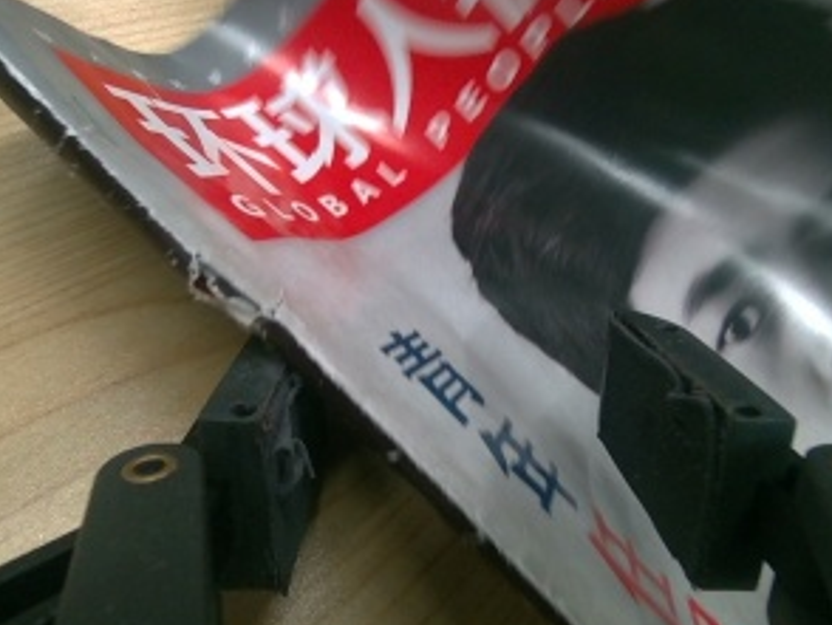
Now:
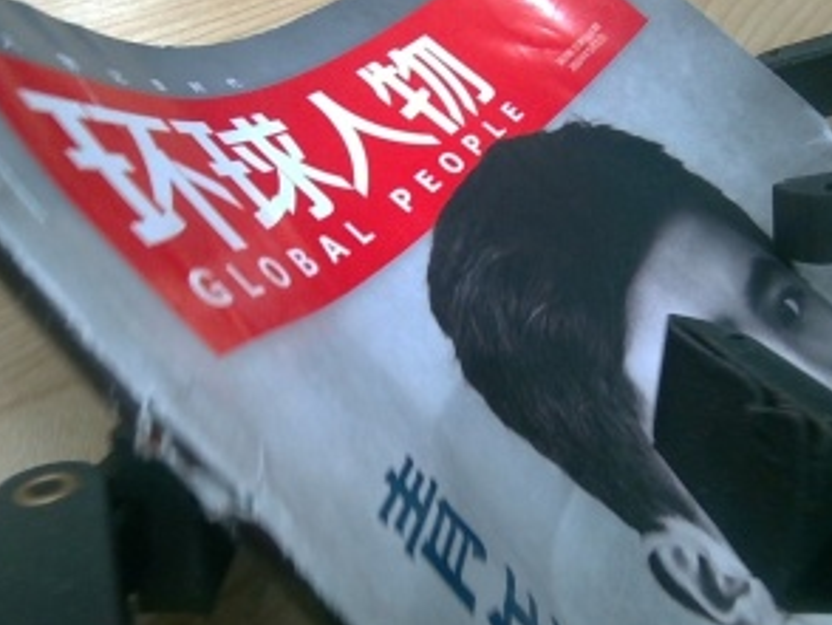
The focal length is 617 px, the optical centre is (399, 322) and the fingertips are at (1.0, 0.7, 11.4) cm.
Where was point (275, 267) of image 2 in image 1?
[306, 209]
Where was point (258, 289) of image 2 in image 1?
[289, 216]
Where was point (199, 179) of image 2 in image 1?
[244, 150]
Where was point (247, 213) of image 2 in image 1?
[285, 172]
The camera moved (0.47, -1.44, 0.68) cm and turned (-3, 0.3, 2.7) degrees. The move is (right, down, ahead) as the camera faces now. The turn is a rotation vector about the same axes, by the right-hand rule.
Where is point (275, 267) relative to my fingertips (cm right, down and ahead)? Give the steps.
Same point in image 1: (306, 209)
Lens distortion: small
Without the rotation = (306, 209) rotated by (3, -0.3, -2.7) degrees = (296, 180)
Shift in y = 180 - 267 = -87 px
Pixels from centre = 180 - 322 = -142 px
Depth = (focal length * move down - pixels from centre * move ahead) / shift = (617 * (-1.44) - (-142) * 0.68) / (-87) = (-888.48 - (-96.56)) / (-87) = -791.92 / (-87) = 9.1 cm
Right of the camera = (x - centre x) * depth / focal length = (275 - 399) * 9.1 / 617 = -1.8 cm
Down from the camera = (y - centre y) * depth / focal length = (267 - 322) * 9.1 / 617 = -0.8 cm
Offset = (right, down, depth) - fingertips = (-1.8, -0.8, 9.1) - (1.0, 0.7, 11.4) = (-2.8, -1.5, -2.3) cm
Between the fingers? no
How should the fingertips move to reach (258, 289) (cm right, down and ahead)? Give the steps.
Same point in image 1: (289, 216)
Lens distortion: small
Without the rotation = (289, 216) rotated by (3, -0.3, -2.7) degrees = (279, 188)
Shift in y = 188 - 289 = -101 px
Pixels from centre = 188 - 322 = -134 px
Depth = (focal length * move down - pixels from centre * move ahead) / shift = (617 * (-1.44) - (-134) * 0.68) / (-101) = (-888.48 - (-91.12)) / (-101) = -797.36 / (-101) = 7.9 cm
Right of the camera = (x - centre x) * depth / focal length = (258 - 399) * 7.9 / 617 = -1.8 cm
Down from the camera = (y - centre y) * depth / focal length = (289 - 322) * 7.9 / 617 = -0.4 cm
Offset = (right, down, depth) - fingertips = (-1.8, -0.4, 7.9) - (1.0, 0.7, 11.4) = (-2.8, -1.1, -3.5) cm
Between the fingers? no
